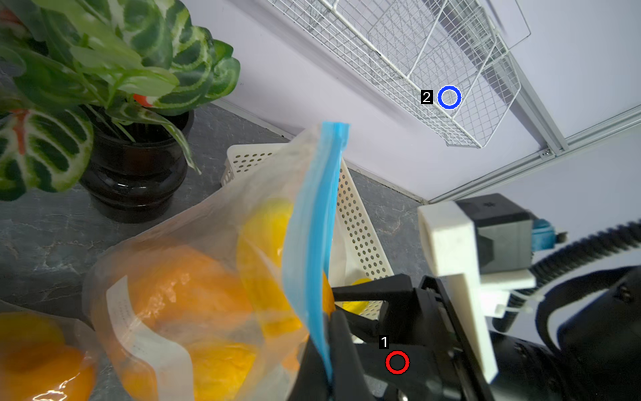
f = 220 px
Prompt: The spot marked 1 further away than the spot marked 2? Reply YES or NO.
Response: NO

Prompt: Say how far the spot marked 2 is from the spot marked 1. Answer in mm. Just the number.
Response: 504

